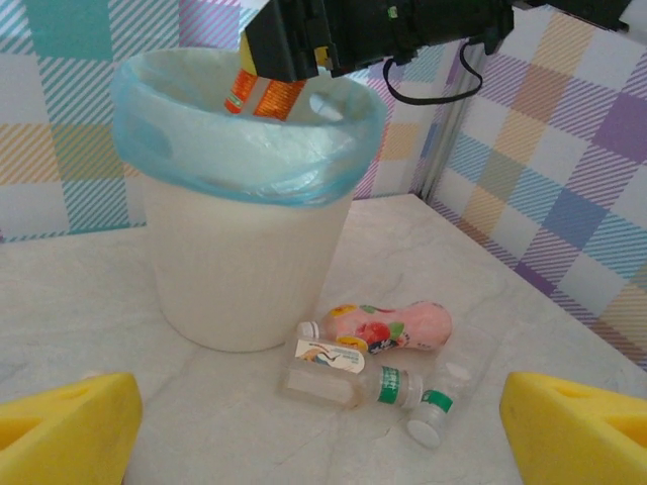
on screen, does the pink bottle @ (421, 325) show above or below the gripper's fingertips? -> above
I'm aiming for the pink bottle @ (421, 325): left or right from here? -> right
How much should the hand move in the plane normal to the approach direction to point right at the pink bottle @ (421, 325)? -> right by 5.2 inches / down by 9.7 inches
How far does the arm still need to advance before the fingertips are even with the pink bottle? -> 13.6 inches
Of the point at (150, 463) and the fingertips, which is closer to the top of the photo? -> the fingertips
